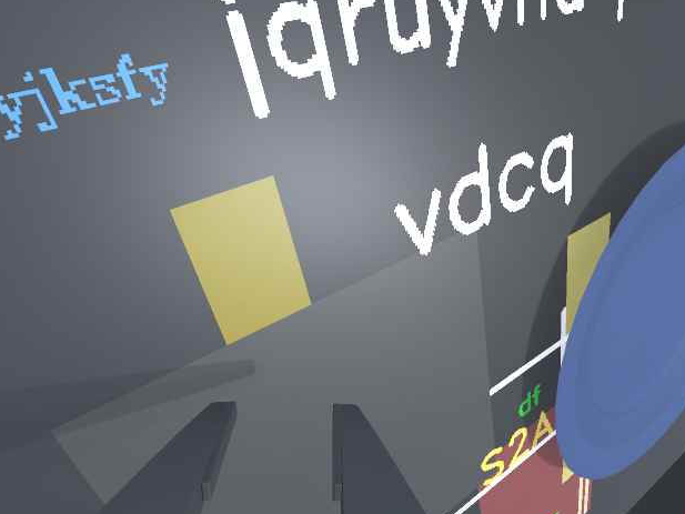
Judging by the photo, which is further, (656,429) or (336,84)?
(656,429)

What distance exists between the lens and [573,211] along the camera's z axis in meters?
0.182

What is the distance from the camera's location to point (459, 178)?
0.143 m

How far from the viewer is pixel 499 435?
20.3cm

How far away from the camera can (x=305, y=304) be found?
12.6 centimetres

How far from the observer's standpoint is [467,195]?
14.7 centimetres

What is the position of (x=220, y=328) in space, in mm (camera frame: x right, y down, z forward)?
(-35, 20, 114)

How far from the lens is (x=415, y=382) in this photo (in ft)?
0.528

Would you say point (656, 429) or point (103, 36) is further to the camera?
point (656, 429)

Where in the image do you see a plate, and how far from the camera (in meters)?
(635,329), 0.239 meters

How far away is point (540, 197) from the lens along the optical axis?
0.168m

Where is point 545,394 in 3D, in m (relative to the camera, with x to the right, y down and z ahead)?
(0.110, 0.074, 0.216)

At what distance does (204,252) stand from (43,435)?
5.9 centimetres

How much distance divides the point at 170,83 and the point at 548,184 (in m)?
0.148

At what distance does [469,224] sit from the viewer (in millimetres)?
152

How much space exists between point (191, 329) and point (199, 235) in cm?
2.6

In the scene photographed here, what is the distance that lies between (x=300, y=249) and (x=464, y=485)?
0.160 meters

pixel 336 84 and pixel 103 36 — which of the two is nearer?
pixel 103 36
